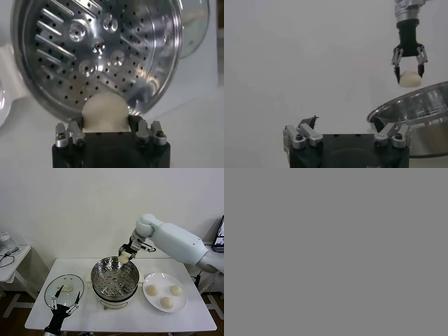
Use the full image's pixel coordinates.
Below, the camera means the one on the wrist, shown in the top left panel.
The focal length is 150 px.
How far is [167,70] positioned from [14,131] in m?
0.44

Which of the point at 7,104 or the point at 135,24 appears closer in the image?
the point at 135,24

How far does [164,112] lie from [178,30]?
0.40 metres

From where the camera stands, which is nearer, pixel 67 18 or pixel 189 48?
pixel 67 18

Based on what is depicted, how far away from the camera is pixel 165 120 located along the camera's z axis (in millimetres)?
633

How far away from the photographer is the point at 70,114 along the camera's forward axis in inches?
10.67

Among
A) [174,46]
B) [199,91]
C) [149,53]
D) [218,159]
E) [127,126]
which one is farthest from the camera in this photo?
[199,91]

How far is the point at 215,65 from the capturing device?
0.69 metres

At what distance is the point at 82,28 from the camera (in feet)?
0.97

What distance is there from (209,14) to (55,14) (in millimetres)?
600

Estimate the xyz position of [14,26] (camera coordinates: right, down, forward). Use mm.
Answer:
(-134, -78, 197)

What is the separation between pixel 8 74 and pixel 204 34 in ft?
2.17

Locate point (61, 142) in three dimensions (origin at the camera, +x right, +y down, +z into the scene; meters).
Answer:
(-0.047, 0.054, 0.136)

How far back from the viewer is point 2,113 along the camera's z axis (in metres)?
0.38

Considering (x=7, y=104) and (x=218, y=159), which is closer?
(x=7, y=104)

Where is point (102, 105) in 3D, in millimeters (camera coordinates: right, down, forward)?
(-14, 32, 215)

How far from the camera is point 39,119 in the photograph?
17.05 inches

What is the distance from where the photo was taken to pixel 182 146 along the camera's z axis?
60.0 centimetres

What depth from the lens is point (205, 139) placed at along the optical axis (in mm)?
603

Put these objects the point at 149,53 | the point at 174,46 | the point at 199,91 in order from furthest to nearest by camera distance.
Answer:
the point at 199,91 → the point at 149,53 → the point at 174,46

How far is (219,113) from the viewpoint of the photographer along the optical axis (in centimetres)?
70.0

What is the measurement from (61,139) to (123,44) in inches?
9.89

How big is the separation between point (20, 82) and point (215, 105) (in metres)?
0.80
